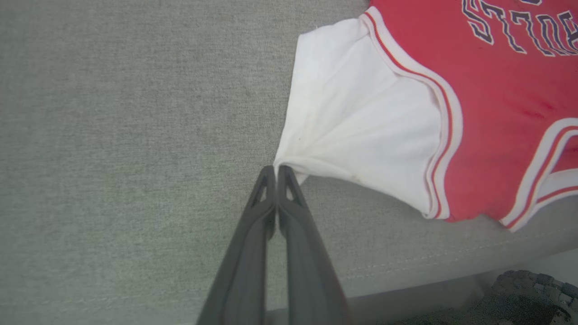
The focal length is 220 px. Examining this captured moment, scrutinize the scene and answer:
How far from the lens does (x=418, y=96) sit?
6.01 inches

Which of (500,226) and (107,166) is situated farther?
(500,226)

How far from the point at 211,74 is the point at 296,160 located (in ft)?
0.276

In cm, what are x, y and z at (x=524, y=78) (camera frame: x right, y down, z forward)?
(19.6, -6.3, 17.2)

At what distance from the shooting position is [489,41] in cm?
18.1

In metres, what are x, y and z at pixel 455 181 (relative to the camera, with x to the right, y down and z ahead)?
(0.116, 0.018, 0.150)

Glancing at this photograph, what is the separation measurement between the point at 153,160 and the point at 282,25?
133mm

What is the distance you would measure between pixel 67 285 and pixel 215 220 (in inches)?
3.53

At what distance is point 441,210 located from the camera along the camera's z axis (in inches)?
5.76

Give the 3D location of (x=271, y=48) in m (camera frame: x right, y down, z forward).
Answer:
(-0.012, -0.078, 0.160)

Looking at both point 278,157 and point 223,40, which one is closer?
point 278,157

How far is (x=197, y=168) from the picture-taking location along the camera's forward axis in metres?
0.135

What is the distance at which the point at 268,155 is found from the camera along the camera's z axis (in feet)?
0.462

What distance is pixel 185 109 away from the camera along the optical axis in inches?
5.59

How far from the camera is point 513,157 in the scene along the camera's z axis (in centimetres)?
15.5

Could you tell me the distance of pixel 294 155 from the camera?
0.133 m

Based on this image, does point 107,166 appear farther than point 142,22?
No

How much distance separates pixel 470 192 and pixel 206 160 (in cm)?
18.2

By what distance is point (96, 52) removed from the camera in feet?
0.487

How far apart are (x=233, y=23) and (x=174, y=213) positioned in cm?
14.0

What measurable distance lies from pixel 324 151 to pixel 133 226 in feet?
0.396
